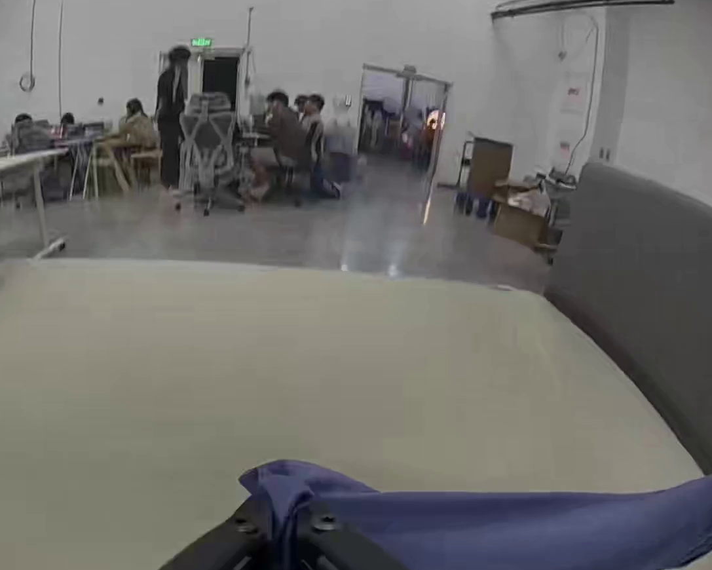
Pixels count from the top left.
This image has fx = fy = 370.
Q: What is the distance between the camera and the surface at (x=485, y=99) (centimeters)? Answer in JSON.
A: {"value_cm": 673.4}
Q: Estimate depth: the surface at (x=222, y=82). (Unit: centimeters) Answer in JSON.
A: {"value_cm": 562.9}
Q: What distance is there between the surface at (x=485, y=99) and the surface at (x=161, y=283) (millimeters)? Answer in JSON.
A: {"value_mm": 7590}
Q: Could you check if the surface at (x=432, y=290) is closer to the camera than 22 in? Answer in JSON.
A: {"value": false}
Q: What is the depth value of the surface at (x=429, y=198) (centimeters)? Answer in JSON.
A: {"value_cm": 603.3}
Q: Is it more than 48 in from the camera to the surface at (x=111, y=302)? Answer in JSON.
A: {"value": false}
